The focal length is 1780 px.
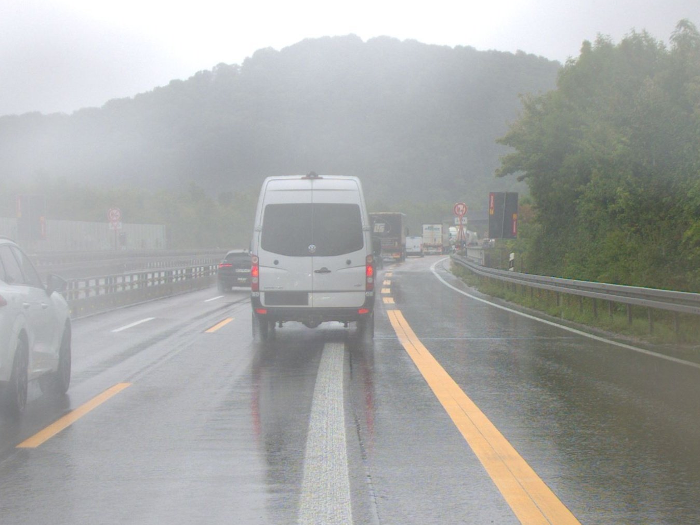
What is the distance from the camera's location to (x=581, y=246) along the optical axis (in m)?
70.8

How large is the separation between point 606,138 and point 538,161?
7466 mm

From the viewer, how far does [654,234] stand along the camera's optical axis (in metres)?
55.5

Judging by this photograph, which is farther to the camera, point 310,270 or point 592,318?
point 592,318

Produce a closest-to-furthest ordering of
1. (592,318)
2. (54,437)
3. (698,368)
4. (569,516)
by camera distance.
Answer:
(569,516), (54,437), (698,368), (592,318)

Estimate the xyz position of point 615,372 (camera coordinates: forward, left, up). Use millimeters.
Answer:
(24307, -3611, -1495)

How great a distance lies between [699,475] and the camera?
2376 centimetres

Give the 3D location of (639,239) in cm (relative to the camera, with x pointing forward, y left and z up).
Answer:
(5404, -876, 69)

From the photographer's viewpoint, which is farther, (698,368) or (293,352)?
(293,352)

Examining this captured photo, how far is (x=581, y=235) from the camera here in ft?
237

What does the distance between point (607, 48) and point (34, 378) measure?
59.5 metres

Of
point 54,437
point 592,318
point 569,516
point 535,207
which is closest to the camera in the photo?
point 569,516

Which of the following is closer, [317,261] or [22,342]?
[22,342]

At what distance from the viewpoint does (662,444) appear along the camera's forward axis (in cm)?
2381

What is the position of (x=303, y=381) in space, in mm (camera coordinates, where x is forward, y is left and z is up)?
(27372, 723, -1810)

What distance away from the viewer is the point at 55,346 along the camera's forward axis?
14.1 meters

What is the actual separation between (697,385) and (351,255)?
6080 millimetres

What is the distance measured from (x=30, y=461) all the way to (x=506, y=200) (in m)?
63.3

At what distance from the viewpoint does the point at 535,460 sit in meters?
12.6

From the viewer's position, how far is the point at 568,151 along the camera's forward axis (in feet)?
246

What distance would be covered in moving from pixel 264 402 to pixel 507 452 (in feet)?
48.1

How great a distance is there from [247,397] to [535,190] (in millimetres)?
50333

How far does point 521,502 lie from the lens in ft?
34.7
